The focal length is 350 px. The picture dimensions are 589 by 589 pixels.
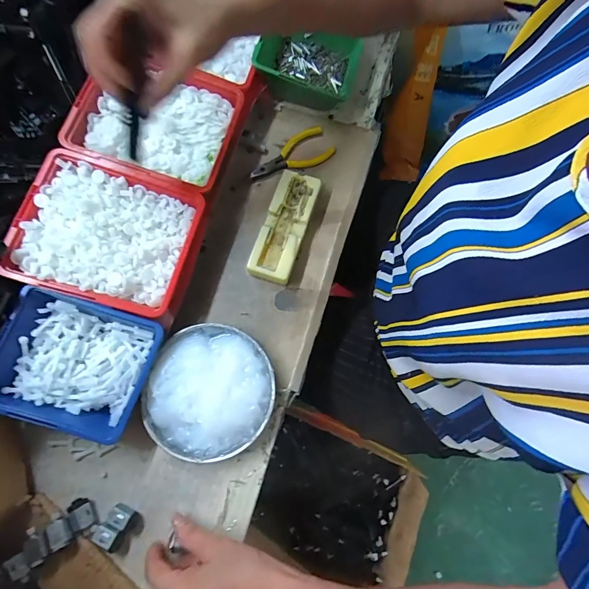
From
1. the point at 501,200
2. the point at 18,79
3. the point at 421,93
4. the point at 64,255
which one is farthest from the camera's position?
the point at 421,93

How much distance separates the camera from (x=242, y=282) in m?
0.415

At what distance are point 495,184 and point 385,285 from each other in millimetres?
208

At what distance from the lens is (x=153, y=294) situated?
35.5cm

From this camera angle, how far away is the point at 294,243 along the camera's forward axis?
15.93 inches

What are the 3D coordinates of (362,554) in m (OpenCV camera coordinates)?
(0.126, 0.485, 0.648)

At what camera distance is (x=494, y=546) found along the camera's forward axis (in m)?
0.953

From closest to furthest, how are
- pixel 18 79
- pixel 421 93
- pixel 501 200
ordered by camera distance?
pixel 501 200, pixel 18 79, pixel 421 93

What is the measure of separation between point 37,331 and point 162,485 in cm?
20.2

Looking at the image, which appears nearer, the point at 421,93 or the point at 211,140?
the point at 211,140

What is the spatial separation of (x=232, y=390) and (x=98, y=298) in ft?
0.534

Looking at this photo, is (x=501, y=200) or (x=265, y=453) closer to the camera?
(x=501, y=200)

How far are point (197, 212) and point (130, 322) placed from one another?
135 mm

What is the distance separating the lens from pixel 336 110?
47.4 centimetres

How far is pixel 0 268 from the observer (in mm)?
331

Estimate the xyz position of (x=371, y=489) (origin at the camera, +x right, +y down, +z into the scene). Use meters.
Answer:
(0.152, 0.385, 0.684)

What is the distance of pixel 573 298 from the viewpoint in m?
0.171

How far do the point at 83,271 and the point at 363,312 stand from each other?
34.8 centimetres

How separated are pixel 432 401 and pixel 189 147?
0.397m

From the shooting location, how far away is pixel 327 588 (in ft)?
0.893

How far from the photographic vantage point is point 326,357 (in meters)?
0.439

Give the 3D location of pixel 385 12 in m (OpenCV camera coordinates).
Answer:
(0.093, -0.289, 0.355)

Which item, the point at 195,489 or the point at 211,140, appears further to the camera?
the point at 211,140
